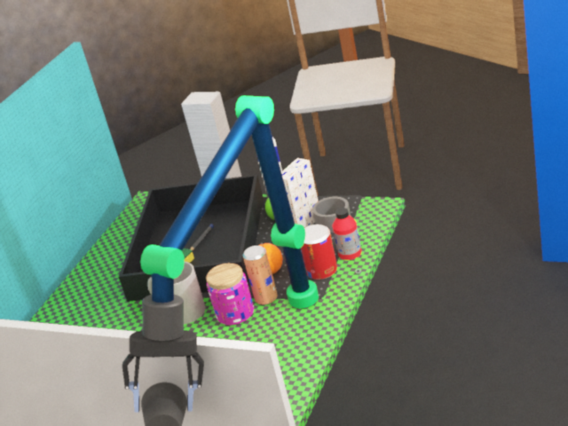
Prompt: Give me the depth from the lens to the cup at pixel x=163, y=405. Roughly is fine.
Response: About 1.8 metres

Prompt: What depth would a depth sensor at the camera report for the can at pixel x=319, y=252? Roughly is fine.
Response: About 2.2 metres

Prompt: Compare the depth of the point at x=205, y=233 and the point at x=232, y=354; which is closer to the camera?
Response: The point at x=232, y=354

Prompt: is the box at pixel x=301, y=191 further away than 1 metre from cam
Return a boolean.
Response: True

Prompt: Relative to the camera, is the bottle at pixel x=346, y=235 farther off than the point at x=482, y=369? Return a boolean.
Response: False

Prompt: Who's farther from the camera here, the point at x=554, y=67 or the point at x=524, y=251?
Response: The point at x=524, y=251

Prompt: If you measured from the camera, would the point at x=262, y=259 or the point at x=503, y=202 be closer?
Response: The point at x=262, y=259

